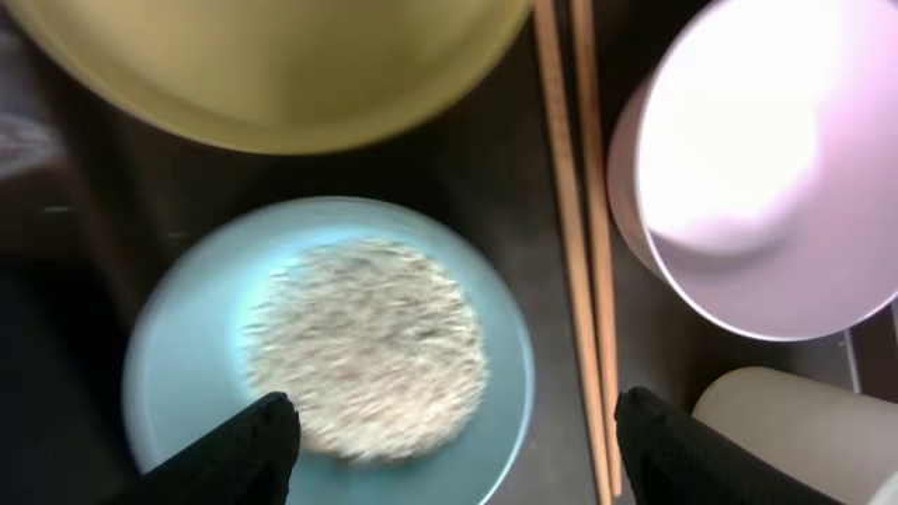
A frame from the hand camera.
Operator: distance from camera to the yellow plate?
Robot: 16.8 centimeters
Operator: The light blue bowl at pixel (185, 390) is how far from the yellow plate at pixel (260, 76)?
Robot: 11.7 centimeters
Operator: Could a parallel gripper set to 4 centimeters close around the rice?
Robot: No
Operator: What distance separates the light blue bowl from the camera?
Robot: 16.0 centimeters
